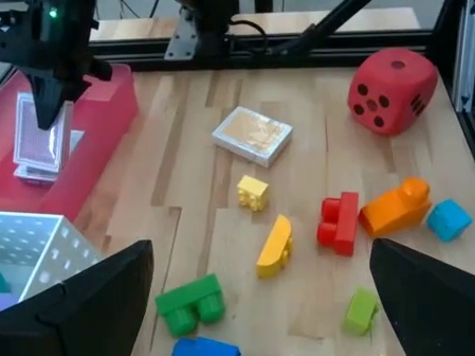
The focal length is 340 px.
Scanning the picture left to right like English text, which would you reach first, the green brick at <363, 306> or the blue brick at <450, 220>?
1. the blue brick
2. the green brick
2. the green brick
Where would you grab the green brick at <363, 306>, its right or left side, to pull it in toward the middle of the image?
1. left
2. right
1. left
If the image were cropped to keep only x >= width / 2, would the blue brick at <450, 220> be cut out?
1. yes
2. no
2. no
